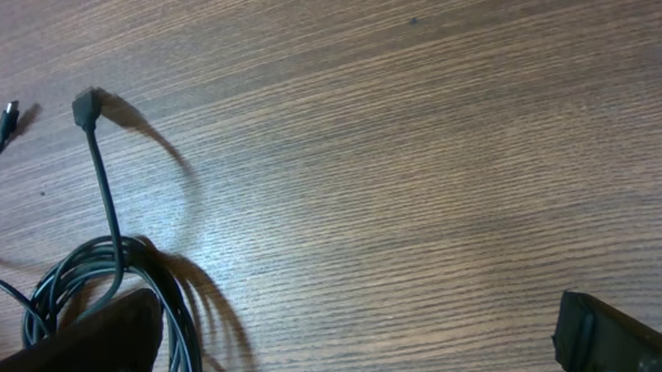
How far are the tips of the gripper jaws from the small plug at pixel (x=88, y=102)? 24.7 cm
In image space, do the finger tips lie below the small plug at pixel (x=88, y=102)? yes
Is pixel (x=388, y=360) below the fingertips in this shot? yes
